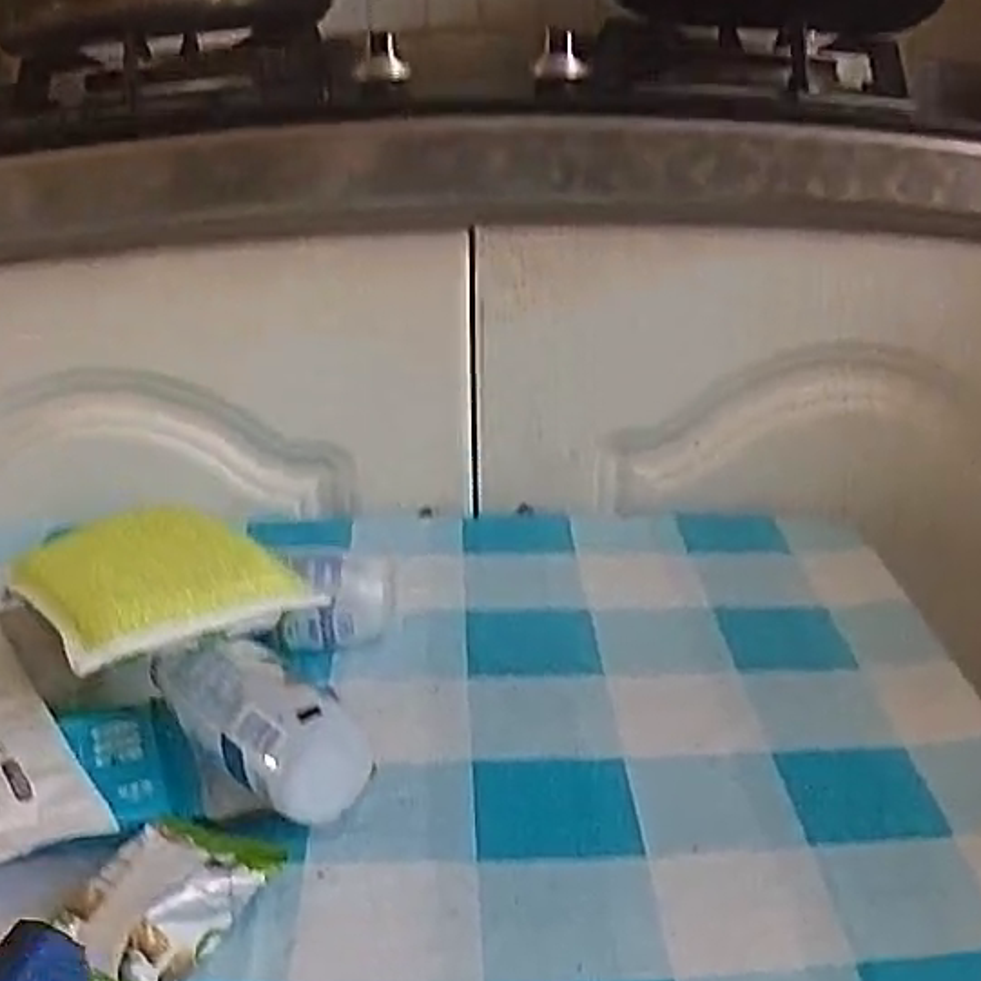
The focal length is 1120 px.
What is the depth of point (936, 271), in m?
0.554
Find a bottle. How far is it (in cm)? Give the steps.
Pixel: (267, 729)
Edge pixels: (225, 773), (292, 678)
Apparent size = sqrt((292 - 225)^2 + (773 - 678)^2) = 116 px
Physical size ≈ 3.8 cm
Distance from the camera = focal length * physical size / apparent size = 1120 * 3.8 / 116 = 36.7 cm
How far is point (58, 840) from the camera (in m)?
0.354
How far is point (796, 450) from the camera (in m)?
0.599
